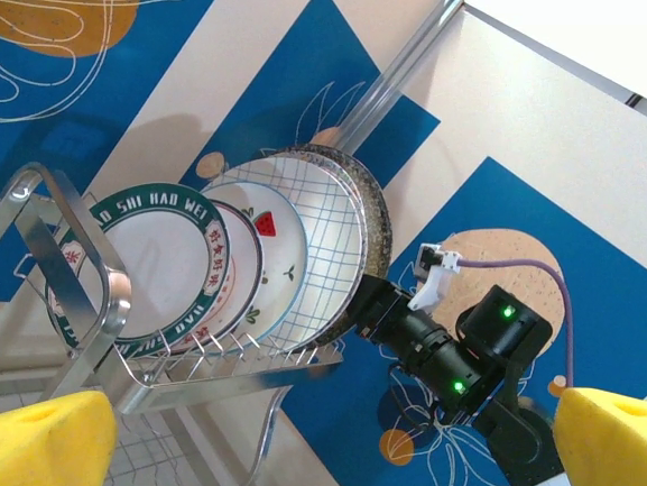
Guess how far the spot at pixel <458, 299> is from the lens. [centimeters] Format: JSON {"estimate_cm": 76}
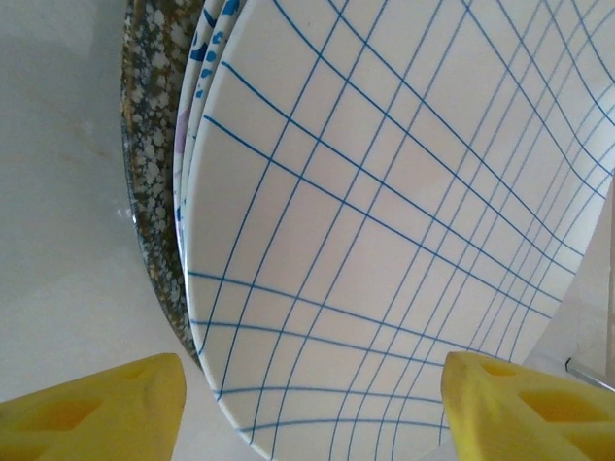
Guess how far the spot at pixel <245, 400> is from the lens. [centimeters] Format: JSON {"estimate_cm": 12}
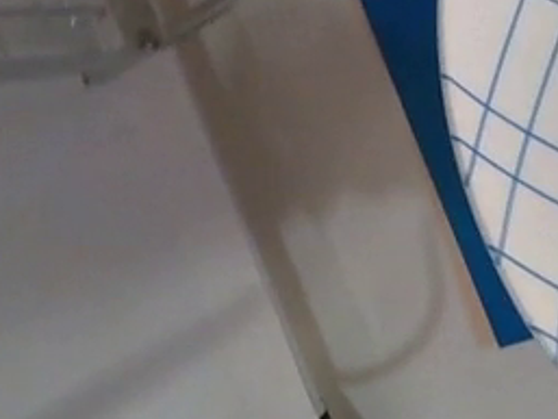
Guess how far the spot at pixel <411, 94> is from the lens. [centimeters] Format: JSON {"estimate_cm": 65}
